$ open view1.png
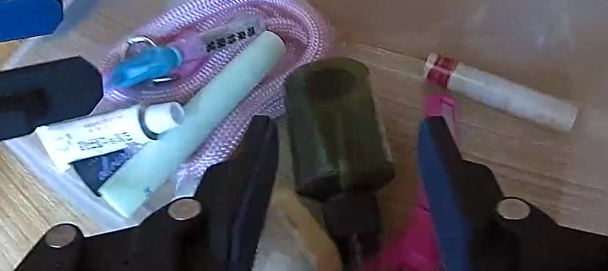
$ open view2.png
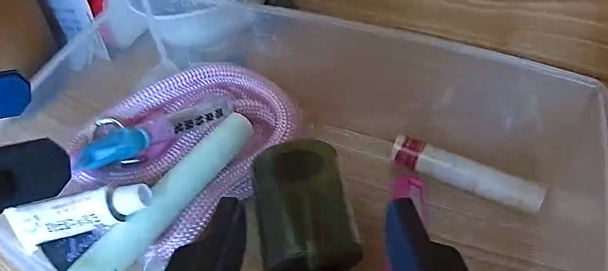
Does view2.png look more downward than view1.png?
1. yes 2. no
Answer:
2. no
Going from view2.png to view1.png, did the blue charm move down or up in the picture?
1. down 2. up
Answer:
2. up
